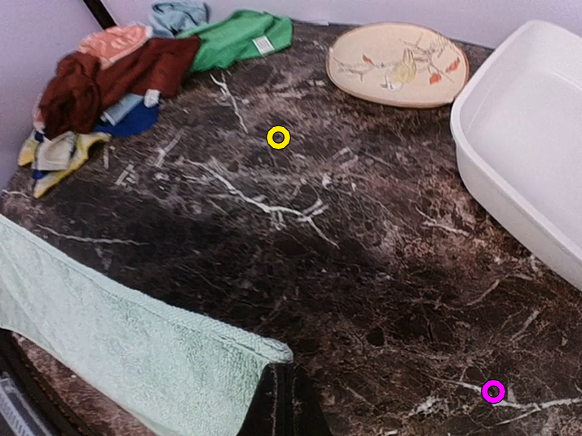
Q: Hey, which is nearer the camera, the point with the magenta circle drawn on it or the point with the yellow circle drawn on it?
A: point with the magenta circle drawn on it
